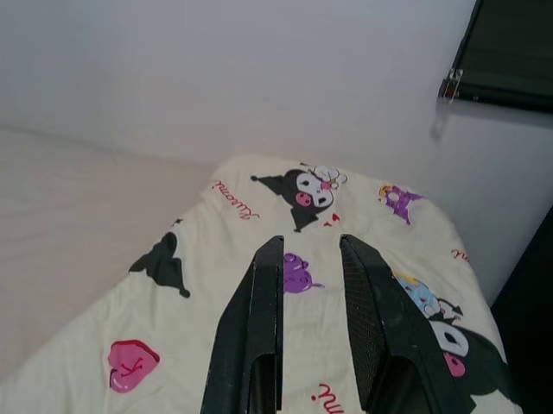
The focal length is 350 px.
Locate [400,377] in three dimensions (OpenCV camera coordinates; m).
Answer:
(0.025, 0.034, 0.069)

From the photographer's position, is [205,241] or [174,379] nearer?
[174,379]

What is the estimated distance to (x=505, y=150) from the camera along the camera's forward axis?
93.5 cm

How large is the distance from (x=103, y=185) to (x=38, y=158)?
0.247 m

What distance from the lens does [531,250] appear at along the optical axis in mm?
1012

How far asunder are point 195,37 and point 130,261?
59.7 cm

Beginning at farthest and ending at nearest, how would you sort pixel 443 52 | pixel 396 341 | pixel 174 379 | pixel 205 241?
pixel 443 52 > pixel 205 241 > pixel 174 379 > pixel 396 341

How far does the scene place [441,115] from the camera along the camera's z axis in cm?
92.2

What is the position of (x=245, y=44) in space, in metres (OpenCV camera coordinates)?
(-0.078, -0.414, 0.906)

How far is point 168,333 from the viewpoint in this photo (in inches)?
20.09

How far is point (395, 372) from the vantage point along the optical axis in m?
0.069

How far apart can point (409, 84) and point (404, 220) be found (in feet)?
1.154

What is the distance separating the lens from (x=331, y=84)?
92.5 cm

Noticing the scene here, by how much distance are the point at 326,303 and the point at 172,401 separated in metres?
0.288

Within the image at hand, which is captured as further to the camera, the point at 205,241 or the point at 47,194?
the point at 47,194

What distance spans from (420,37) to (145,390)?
0.922 meters

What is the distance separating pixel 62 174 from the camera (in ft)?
3.091

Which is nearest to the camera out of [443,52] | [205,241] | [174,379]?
[174,379]

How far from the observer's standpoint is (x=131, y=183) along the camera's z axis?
950 mm

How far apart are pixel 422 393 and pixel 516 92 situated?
1.032 m

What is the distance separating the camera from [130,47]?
3.108 feet

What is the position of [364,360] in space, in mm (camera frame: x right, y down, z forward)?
(21, 37, 82)

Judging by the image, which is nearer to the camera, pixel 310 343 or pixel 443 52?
pixel 310 343
